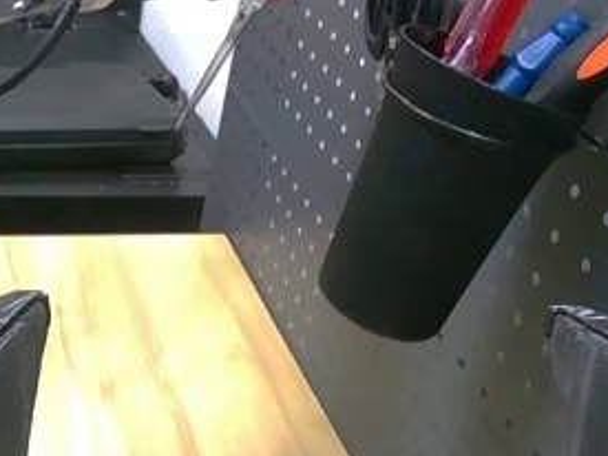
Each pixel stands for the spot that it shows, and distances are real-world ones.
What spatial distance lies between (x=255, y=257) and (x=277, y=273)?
47 millimetres

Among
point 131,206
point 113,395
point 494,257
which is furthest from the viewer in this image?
point 131,206

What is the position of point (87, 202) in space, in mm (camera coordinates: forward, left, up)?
(1058, 265, 30)

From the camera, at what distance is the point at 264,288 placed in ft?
2.451

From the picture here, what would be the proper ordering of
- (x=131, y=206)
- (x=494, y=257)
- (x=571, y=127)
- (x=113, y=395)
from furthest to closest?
1. (x=131, y=206)
2. (x=113, y=395)
3. (x=494, y=257)
4. (x=571, y=127)

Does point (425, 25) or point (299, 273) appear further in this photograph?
point (299, 273)

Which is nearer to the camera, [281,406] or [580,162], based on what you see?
[580,162]

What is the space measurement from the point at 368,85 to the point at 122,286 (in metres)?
0.274

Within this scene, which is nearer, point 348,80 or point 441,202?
point 441,202

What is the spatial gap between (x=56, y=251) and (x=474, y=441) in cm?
41.5

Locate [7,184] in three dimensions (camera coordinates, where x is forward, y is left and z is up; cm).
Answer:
(101.7, 35.0, 5.1)

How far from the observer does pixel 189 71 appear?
1.376 meters

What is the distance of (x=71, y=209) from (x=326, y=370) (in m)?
0.525

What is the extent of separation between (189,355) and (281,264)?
110 millimetres

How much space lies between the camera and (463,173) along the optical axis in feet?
1.117

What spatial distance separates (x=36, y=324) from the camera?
0.387 ft

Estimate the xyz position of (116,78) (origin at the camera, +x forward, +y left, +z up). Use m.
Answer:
(1.253, 0.270, 0.212)

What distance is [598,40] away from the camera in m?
0.348

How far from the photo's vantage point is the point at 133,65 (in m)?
1.355

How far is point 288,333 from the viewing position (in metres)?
0.697

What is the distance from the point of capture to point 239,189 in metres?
0.798

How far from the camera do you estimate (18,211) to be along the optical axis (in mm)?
1021

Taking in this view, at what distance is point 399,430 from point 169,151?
69.4 centimetres
